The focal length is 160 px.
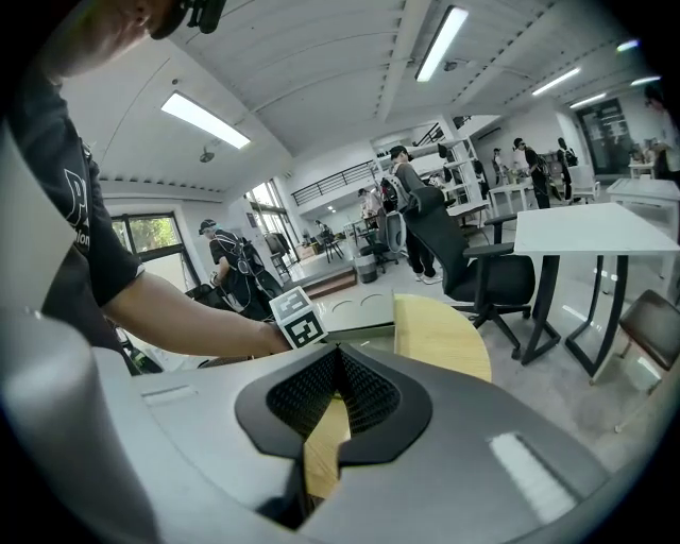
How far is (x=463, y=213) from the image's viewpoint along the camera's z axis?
1.833 m

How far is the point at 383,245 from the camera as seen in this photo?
2.872 metres

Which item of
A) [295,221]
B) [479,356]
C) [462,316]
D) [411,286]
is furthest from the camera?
[295,221]

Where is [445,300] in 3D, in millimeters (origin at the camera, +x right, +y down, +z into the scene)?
(1079, 355, 1467)

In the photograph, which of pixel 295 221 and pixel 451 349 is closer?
pixel 451 349

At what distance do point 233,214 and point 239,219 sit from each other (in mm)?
225

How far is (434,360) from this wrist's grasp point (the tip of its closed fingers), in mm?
300

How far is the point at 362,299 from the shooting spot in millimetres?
552

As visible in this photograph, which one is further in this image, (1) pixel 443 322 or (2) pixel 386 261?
(2) pixel 386 261

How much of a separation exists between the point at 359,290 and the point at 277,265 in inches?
102.96

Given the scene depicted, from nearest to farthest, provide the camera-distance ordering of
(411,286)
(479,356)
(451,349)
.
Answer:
(479,356) → (451,349) → (411,286)

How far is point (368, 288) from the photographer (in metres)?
2.482

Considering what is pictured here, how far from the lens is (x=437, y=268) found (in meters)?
2.112

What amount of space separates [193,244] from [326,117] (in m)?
3.088

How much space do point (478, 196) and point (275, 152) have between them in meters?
4.176

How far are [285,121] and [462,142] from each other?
11.285ft

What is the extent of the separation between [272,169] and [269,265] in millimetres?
2152

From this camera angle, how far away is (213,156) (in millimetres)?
1428

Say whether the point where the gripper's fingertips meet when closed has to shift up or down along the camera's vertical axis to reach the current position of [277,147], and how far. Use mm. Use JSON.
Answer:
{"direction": "up", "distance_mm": 2011}

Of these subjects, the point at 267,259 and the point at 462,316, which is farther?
the point at 267,259

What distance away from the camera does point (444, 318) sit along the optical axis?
0.371 metres

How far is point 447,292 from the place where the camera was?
0.910 meters

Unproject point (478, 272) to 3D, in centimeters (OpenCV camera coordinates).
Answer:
(66.4, 3.3, 63.6)

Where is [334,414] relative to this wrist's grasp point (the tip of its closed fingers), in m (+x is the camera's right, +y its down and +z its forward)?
(-0.006, 0.235, 0.138)

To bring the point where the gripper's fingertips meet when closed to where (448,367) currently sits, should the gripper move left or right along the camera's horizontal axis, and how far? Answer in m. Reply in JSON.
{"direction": "right", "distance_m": 0.217}

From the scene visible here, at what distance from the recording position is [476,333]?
0.914ft

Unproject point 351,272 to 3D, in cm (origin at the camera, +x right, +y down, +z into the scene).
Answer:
(20.9, 13.6, 320.7)
